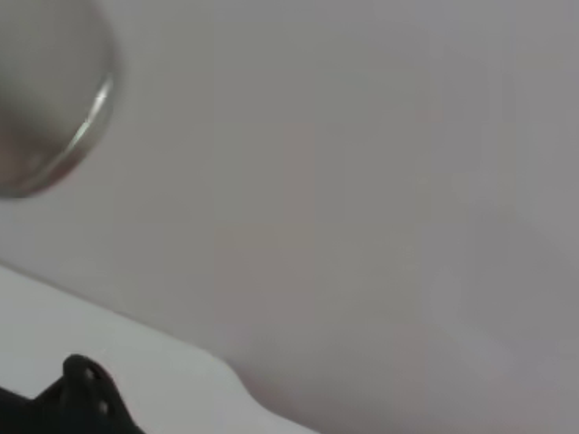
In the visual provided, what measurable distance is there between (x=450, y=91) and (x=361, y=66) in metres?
0.040

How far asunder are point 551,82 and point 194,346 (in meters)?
0.268

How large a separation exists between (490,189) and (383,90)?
61 mm

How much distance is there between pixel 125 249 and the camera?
0.536m

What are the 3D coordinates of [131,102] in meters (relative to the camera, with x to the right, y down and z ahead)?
(-0.080, -0.058, 0.479)

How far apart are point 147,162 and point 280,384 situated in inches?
5.75

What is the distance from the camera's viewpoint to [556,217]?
1.317 feet

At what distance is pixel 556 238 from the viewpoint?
406 mm

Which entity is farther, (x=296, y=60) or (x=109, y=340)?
(x=109, y=340)

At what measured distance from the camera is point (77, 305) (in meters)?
0.577

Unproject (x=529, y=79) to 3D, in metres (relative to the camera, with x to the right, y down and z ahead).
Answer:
(0.092, -0.053, 0.377)

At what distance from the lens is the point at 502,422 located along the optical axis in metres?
0.472

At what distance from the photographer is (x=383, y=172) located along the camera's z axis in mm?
429

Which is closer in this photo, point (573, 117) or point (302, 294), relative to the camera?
point (573, 117)

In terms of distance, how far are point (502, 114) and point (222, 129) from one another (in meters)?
0.137

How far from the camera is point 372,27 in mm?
395

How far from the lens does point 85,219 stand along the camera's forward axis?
21.18 inches

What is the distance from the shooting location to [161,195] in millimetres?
501

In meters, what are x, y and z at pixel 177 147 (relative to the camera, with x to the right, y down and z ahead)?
(-0.057, -0.035, 0.478)

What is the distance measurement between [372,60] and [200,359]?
0.223 m
